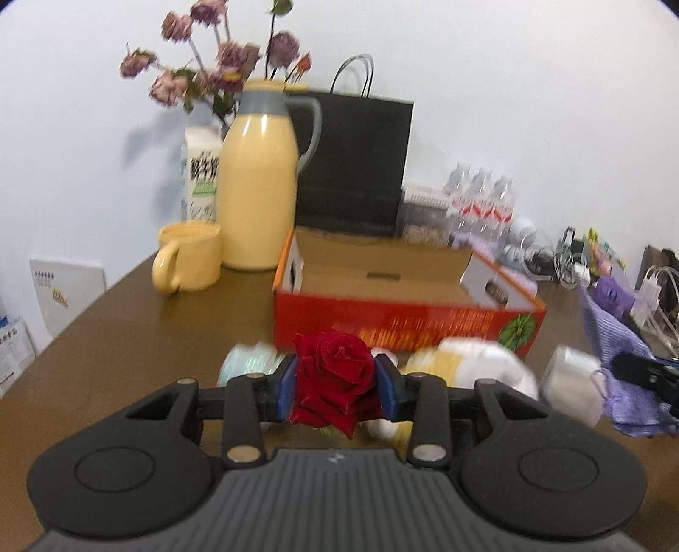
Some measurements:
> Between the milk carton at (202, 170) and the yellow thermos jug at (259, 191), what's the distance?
about 164mm
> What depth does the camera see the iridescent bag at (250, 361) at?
about 232mm
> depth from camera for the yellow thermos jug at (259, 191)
about 467mm
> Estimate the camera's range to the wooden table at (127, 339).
about 299mm
